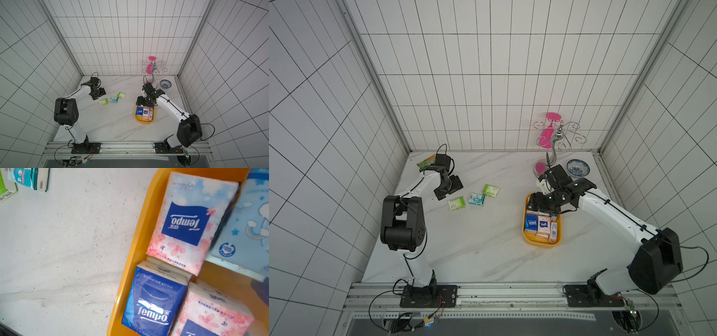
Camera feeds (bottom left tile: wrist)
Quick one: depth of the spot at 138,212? approx. 21.8 cm
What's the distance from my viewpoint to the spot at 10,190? approx. 28.3 cm
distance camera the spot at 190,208 approx. 14.1 cm
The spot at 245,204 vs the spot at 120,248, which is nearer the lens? the spot at 245,204
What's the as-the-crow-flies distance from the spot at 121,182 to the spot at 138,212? approx. 4.5 cm
